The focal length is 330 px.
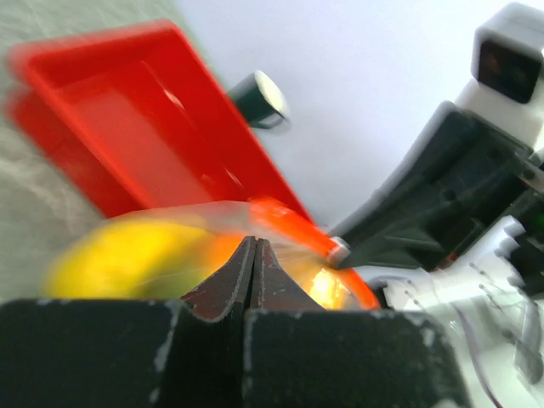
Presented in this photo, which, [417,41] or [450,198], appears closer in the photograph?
[450,198]

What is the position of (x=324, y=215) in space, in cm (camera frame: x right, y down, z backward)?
(14.3, 2.5, -89.4)

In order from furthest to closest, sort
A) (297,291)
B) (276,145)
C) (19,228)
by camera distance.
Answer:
(276,145), (19,228), (297,291)

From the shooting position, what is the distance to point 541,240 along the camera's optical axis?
28.1cm

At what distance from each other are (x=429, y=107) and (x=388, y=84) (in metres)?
0.10

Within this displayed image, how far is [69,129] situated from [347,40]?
1.915ft

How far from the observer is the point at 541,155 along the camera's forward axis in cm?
20.1

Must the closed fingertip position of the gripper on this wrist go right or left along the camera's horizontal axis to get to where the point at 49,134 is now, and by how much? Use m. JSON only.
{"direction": "left", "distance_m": 0.195}

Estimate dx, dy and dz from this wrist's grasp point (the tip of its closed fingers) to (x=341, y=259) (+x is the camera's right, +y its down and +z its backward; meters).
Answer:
(0.048, 0.014, -0.049)

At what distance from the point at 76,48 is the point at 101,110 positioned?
102 millimetres

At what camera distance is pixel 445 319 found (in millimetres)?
884

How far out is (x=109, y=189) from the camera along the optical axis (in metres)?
0.32

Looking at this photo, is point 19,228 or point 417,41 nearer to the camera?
point 19,228

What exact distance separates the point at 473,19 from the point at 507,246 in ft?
1.39

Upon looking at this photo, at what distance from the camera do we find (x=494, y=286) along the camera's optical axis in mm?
509

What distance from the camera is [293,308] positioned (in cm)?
7.7

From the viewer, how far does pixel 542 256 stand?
1.570 feet

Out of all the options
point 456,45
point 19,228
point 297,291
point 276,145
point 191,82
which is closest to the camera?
point 297,291

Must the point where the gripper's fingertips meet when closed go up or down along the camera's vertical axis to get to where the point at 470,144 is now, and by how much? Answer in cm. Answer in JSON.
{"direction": "up", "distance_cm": 5.6}

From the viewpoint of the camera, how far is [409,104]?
71.0cm

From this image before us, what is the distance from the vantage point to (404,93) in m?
0.70

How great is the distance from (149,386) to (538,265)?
60.8 centimetres

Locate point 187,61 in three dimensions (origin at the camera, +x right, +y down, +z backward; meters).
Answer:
(-0.127, -0.220, -0.504)

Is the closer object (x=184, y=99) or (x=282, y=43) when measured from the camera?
(x=184, y=99)

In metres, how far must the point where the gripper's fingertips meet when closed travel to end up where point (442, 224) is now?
0.14

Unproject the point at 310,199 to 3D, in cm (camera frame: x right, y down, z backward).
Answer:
(10.5, -1.8, -87.9)

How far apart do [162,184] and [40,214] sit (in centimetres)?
16.3
